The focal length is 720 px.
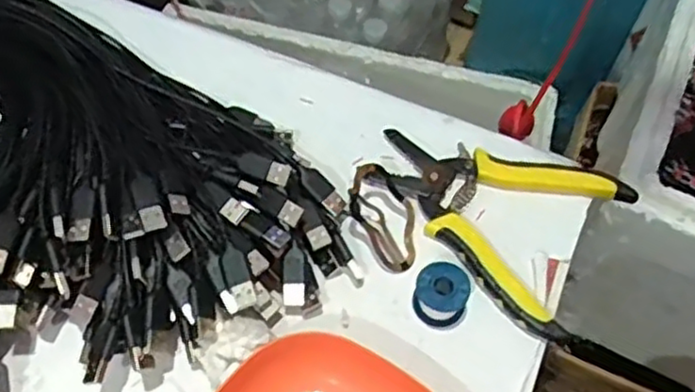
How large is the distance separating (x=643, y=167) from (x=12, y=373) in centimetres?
42.3

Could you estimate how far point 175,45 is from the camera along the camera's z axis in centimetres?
51.0

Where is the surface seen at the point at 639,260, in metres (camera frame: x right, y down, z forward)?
(0.215, 0.047, 0.526)

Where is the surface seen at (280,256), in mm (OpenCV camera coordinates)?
(-39, 35, 417)

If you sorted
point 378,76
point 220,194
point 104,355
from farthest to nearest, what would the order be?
1. point 378,76
2. point 220,194
3. point 104,355

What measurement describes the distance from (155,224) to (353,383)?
0.135m

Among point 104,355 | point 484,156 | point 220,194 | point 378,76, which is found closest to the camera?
point 104,355

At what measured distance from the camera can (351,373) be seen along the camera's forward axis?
0.376m

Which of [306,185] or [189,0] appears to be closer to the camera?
[306,185]

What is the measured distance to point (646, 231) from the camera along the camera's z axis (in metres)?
0.497

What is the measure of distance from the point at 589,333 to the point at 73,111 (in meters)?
0.470

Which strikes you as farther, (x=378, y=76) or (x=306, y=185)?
(x=378, y=76)

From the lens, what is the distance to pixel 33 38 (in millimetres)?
464

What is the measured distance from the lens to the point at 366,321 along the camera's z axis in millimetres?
415

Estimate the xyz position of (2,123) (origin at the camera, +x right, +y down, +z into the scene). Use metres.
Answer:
(-0.207, -0.043, 0.429)

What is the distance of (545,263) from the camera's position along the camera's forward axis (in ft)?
1.423

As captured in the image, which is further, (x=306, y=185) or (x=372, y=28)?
(x=372, y=28)

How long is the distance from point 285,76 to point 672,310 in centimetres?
34.6

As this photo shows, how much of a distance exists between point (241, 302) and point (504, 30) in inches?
23.06

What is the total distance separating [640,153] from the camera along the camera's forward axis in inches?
19.99

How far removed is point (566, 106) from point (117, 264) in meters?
0.696

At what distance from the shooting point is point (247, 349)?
0.375 meters

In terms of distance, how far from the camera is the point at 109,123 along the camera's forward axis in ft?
1.402
